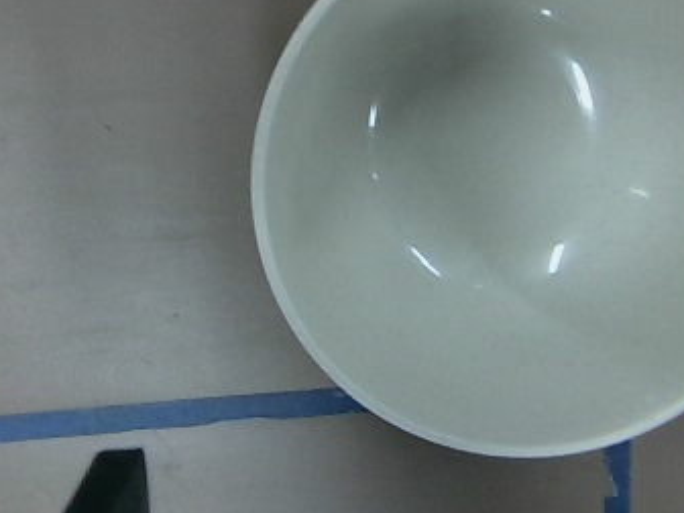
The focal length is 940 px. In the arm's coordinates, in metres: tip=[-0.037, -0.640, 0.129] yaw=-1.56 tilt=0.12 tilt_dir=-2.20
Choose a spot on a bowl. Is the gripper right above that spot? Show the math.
Bowl: pixel (540, 141)
Going straight down, the gripper lands at: (354, 218)
Gap right in the picture ~ 0.062 m
Gap up in the picture ~ 0.023 m
Picture right, in the arm's axes = (cos(yaw), sin(yaw)) = (cos(-1.56), sin(-1.56)) = (0.011, -1.000)
Picture up, in the arm's axes = (-sin(yaw), cos(yaw)) = (1.000, 0.011)
Move = gap right * picture right + gap up * picture up = 0.062 * (0.011, -1.000) + 0.023 * (1.000, 0.011) = (0.024, -0.062) m
New position = tip + move = (-0.037, -0.640) + (0.024, -0.062) = (-0.013, -0.702) m
Length of the move = sqrt(0.024**2 + (-0.062)**2) = 0.066 m
Lined up (within 0.02 m)? 0.066 >= 0.02, so no
